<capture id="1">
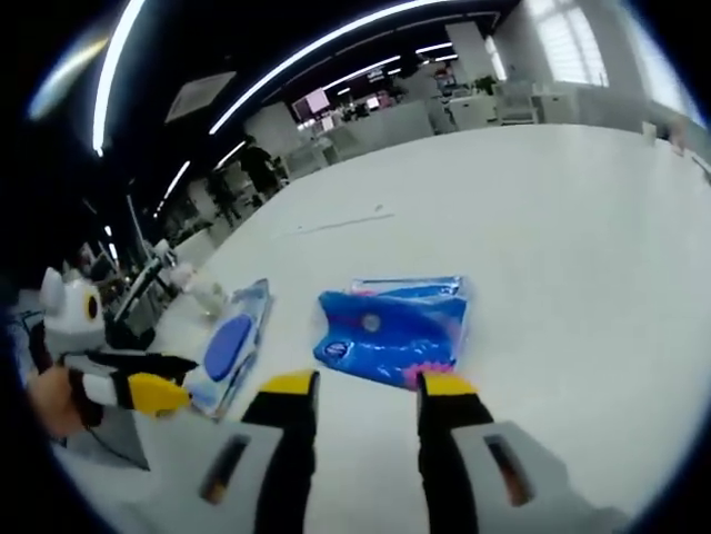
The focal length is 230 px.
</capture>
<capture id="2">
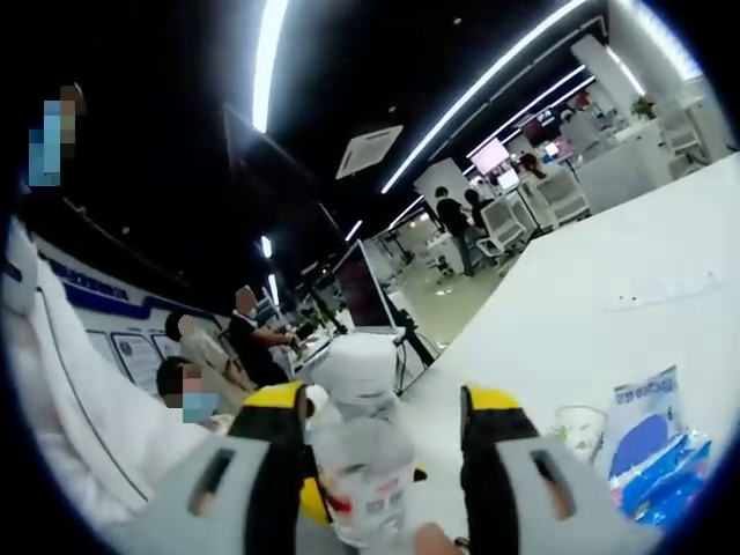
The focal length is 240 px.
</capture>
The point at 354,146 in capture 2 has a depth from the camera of 277.6 cm.
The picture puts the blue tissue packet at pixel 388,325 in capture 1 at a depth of 19.7 cm.
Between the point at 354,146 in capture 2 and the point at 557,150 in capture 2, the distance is 268.2 cm.
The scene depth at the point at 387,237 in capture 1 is 33.3 cm.
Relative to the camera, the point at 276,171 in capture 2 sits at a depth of 47.4 cm.
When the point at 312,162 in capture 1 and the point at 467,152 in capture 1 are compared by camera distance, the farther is the point at 312,162 in capture 1.
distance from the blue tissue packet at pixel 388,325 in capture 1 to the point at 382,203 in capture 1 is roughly 29.6 cm
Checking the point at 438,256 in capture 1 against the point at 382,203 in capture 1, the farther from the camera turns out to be the point at 382,203 in capture 1.
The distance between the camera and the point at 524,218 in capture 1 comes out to 24.2 cm.
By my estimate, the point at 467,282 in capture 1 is 21.4 cm from the camera.
